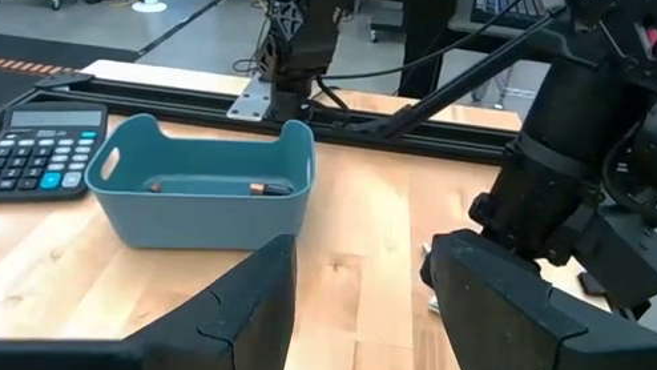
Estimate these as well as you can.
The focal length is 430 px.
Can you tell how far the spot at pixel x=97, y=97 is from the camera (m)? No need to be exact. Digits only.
0.62
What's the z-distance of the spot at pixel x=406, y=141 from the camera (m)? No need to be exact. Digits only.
0.59
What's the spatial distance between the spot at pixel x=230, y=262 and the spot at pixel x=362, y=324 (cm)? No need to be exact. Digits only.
14
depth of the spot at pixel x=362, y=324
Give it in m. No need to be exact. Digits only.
0.37
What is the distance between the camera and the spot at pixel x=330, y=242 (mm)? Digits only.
443
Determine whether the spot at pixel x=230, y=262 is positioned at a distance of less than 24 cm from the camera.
No.
